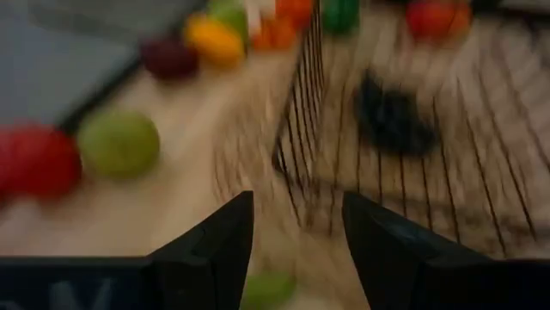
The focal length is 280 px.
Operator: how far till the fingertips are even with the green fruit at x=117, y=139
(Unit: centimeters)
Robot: 18.4 cm ahead.
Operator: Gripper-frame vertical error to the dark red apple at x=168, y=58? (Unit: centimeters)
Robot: It's 5.3 cm up.
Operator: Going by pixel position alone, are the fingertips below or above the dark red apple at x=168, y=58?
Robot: In the photo, the fingertips are below the dark red apple at x=168, y=58.
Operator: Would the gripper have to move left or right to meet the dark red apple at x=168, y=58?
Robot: Left.
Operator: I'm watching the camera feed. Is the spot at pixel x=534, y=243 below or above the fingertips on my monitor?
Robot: In the image, the spot at pixel x=534, y=243 is below the fingertips.
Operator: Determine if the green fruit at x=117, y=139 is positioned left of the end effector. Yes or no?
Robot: yes
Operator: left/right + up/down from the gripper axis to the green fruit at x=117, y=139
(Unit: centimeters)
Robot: Shift 17.9 cm left and 2.6 cm down.
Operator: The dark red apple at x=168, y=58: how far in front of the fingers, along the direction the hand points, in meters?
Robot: Approx. 0.317 m.
